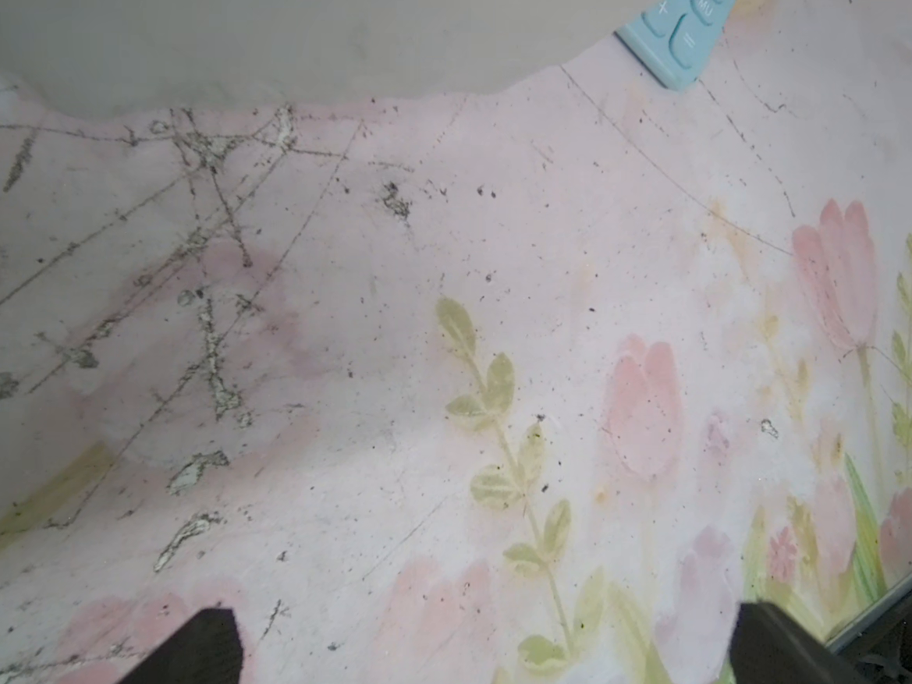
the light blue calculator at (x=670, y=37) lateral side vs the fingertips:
Right
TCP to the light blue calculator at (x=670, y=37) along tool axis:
25 cm
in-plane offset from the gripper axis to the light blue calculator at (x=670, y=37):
10 cm to the right, 10 cm up
